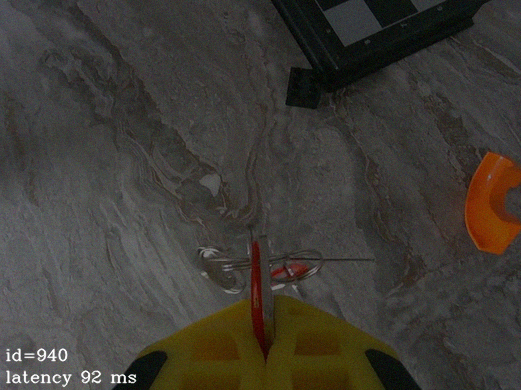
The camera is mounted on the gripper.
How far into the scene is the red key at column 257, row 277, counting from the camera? 2.7 in
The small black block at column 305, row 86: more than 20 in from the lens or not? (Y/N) N
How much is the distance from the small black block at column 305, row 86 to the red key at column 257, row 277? 10.5 in
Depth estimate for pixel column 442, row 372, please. 10.5 in
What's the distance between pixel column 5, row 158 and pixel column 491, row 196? 17.4 in
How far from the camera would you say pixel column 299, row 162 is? 11.9 in
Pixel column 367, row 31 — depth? 11.3 in
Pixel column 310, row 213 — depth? 11.6 in
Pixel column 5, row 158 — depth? 11.9 in
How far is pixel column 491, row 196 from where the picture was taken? 10.5 in
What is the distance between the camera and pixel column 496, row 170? 10.6 in
